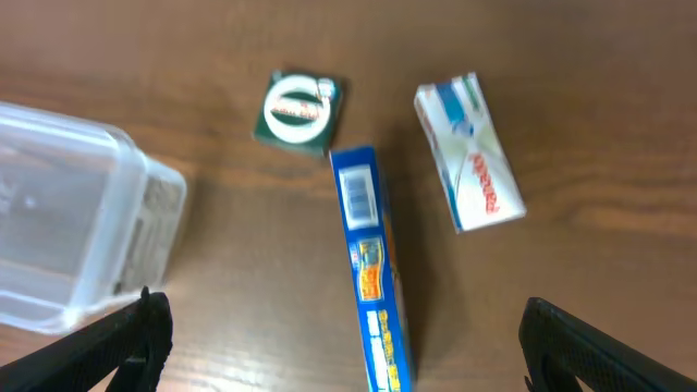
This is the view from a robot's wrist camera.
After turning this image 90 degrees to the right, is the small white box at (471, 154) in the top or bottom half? Bottom
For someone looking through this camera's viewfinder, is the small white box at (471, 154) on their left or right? Right
